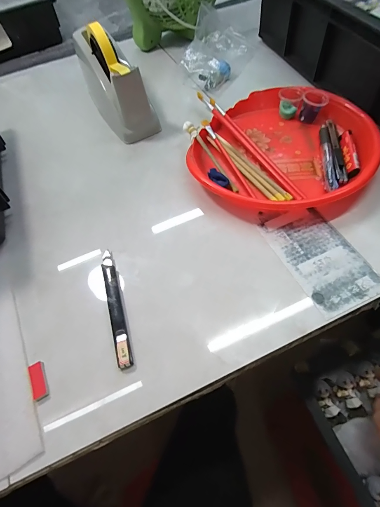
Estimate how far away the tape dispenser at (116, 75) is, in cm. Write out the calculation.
Edge pixels: (91, 22), (138, 141)
Actual span parallel to the image plane ≈ 21.5 cm
Span in the image = √((138 - 91)² + (141 - 22)²) = 128 px
Focal length ≈ 290 px
Depth = focal length · actual span / span in the image = 290 · 21.5 / 128 = 48.7 cm
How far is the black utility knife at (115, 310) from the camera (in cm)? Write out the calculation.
Edge pixels: (106, 249), (127, 369)
Actual span parallel to the image plane ≈ 13.4 cm
Span in the image = √((127 - 106)² + (369 - 249)²) = 122 px
Depth = focal length · actual span / span in the image = 290 · 13.4 / 122 = 31.9 cm
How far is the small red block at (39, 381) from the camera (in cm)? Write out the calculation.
Edge pixels: (35, 362), (41, 399)
Actual span parallel to the image plane ≈ 3.7 cm
Span in the image = √((41 - 35)² + (399 - 362)²) = 37 px
Depth = focal length · actual span / span in the image = 290 · 3.7 / 37 = 29.0 cm
